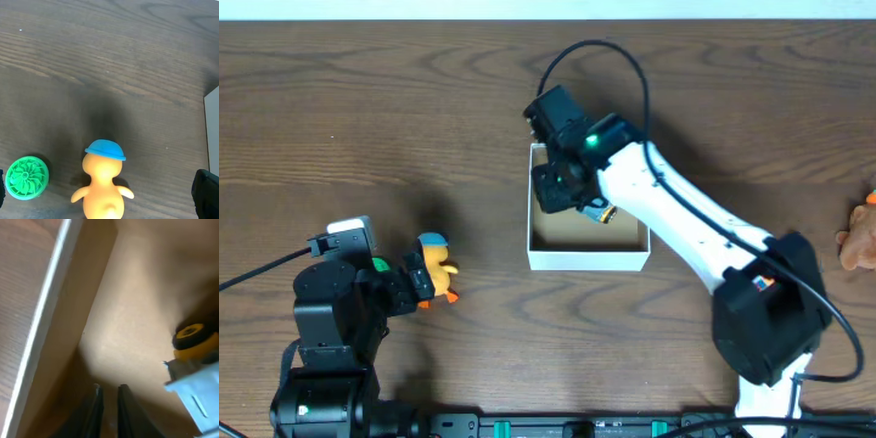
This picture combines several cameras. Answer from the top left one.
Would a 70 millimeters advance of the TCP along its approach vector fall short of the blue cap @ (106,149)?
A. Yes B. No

A. Yes

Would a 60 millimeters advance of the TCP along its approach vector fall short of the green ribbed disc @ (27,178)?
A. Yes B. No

A. Yes

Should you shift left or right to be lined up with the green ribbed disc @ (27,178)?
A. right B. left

B. left

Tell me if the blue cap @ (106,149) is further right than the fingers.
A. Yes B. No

A. Yes

